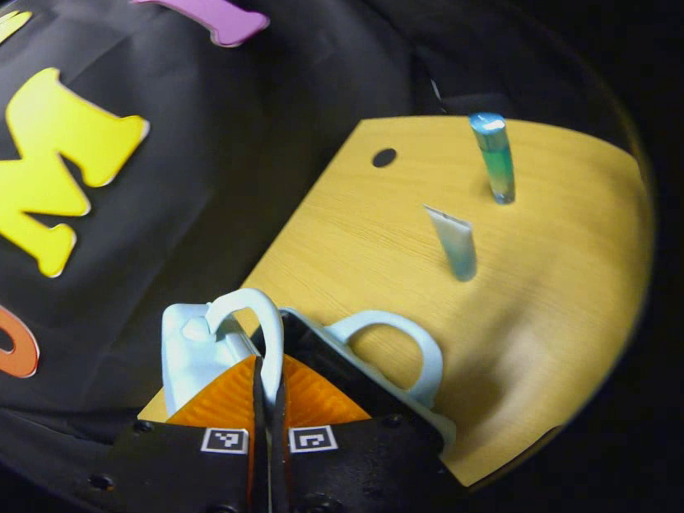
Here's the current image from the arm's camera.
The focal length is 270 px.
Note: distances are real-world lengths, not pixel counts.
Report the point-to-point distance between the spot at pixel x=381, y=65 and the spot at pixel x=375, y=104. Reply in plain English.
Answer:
They're about 136mm apart.
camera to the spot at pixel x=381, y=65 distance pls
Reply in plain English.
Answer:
I'd say 489mm.
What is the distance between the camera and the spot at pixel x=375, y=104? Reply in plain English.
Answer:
Approximately 540mm.
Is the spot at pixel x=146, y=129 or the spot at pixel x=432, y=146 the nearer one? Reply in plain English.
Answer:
Pretty sure it's the spot at pixel x=146, y=129.
